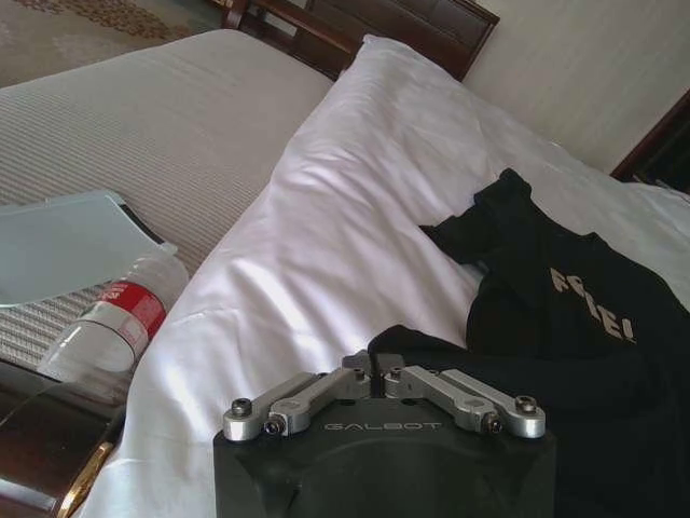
estimated depth of the plastic bottle at (113,323) (cm) = 37.5
pixel (440,213) camera range (cm) = 58.0
depth of pixel (621,85) (cm) = 320.1
